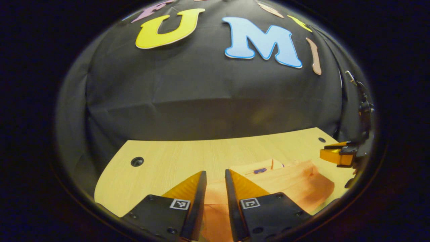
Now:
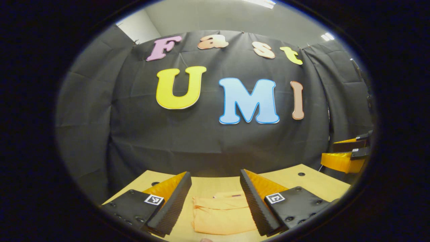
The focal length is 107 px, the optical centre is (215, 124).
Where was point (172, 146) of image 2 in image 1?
[154, 96]
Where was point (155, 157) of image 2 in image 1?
[135, 118]
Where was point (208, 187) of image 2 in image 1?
[214, 156]
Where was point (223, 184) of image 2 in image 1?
[235, 149]
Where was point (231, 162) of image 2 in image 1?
[245, 116]
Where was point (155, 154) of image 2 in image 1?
[133, 114]
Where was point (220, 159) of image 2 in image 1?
[229, 110]
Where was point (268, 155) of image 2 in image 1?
[289, 110]
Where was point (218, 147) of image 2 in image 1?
[225, 92]
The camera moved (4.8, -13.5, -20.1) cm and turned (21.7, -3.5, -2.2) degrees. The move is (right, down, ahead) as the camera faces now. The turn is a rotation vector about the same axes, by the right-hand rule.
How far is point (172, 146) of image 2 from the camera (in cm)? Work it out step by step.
Match in image 1: (154, 96)
Lens distortion: too large to triangulate
Estimated depth ≈ 60.0 cm
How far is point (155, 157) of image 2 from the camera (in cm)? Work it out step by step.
Match in image 1: (135, 118)
Lens distortion: too large to triangulate
Estimated depth ≈ 59.9 cm
